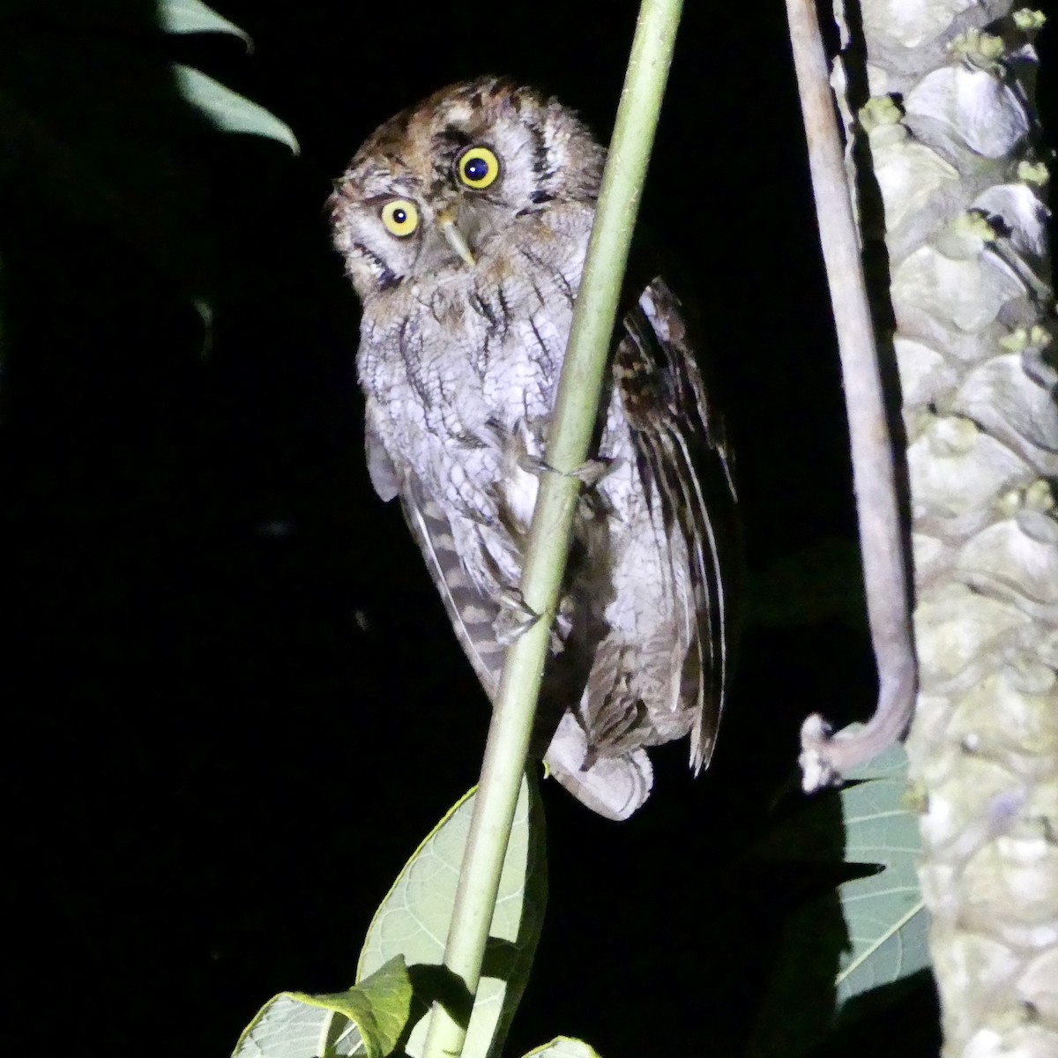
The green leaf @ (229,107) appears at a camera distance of 0.582 meters.
